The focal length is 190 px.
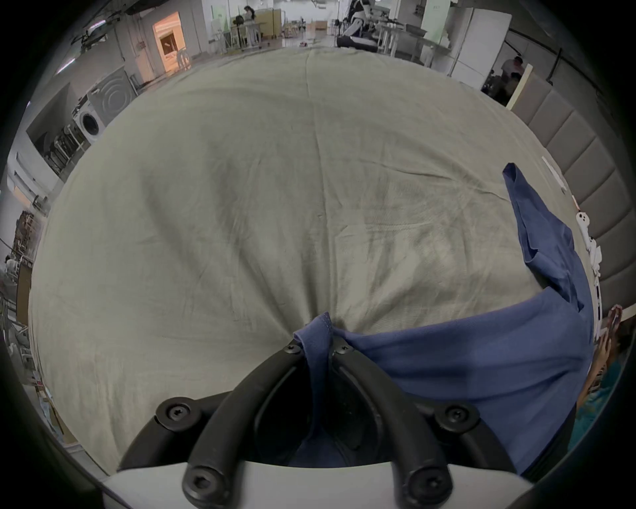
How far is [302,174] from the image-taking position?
0.412 ft

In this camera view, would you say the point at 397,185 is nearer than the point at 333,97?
Yes

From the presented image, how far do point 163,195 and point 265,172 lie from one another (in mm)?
93

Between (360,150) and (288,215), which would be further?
(360,150)

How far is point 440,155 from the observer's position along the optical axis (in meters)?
0.148

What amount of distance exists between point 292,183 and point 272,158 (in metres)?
0.033

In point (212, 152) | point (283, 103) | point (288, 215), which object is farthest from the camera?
point (283, 103)

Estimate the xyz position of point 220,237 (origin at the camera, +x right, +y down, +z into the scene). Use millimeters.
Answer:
(-62, -11, 109)

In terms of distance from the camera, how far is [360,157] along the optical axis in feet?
0.444

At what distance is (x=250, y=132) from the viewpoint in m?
0.146

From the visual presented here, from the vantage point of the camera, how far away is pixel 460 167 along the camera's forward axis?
0.146 metres

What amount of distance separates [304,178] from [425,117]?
208 millimetres

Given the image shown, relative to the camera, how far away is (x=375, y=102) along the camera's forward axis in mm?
182

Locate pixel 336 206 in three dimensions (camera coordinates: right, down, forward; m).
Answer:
(0.011, -0.031, 0.116)

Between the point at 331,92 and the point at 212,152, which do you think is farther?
the point at 331,92

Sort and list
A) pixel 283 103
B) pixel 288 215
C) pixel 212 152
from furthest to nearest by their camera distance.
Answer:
pixel 283 103 → pixel 212 152 → pixel 288 215

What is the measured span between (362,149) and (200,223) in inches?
5.38

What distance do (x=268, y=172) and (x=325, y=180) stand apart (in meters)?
0.042

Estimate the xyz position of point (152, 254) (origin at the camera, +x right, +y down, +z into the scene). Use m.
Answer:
(-0.116, 0.000, 0.099)

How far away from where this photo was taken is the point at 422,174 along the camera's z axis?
0.134m

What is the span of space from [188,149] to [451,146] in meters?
0.285

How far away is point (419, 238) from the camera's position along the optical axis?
112 mm

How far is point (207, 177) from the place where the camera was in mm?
124
